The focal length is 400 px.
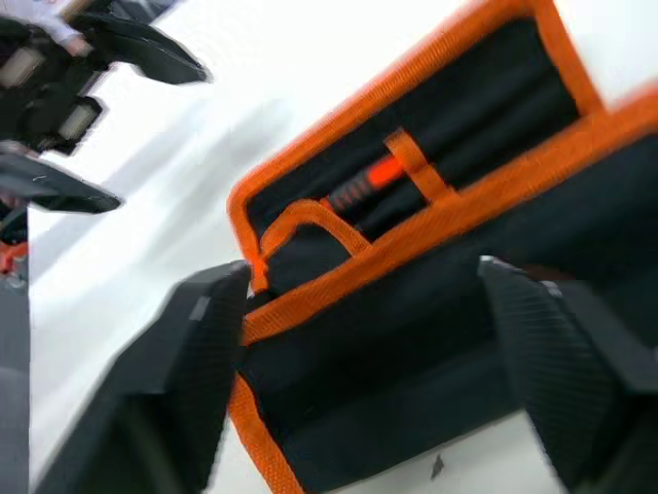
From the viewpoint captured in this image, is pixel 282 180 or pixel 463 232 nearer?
pixel 463 232

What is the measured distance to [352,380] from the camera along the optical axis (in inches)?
5.96

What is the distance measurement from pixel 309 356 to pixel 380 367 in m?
0.030

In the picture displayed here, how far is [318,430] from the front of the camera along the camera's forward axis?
15.2 cm

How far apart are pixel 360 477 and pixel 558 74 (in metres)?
0.171

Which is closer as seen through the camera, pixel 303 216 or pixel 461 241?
pixel 461 241

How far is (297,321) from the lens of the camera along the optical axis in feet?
0.552

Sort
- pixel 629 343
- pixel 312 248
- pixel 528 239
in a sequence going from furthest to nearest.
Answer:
1. pixel 312 248
2. pixel 528 239
3. pixel 629 343

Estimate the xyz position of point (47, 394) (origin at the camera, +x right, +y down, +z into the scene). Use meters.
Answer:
(-0.181, 0.096, 0.257)

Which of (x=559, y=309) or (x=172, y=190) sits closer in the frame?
(x=559, y=309)

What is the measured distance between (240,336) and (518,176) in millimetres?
110

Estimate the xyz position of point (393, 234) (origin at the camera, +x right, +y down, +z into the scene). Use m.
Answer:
(0.025, -0.004, 0.159)

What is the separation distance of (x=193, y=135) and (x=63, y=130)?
0.141m

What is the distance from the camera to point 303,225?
196 millimetres

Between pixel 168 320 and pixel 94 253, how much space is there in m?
0.299

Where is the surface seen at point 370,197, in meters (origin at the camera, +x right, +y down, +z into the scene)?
(0.019, -0.022, 0.182)

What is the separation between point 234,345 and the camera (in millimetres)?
87

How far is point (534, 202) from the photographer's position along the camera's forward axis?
0.136m

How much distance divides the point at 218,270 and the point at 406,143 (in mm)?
114

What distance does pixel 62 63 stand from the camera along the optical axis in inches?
7.52

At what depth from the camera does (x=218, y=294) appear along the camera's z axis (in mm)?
79

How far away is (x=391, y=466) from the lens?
139mm

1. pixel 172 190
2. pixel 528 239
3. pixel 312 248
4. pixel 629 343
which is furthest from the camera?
pixel 172 190
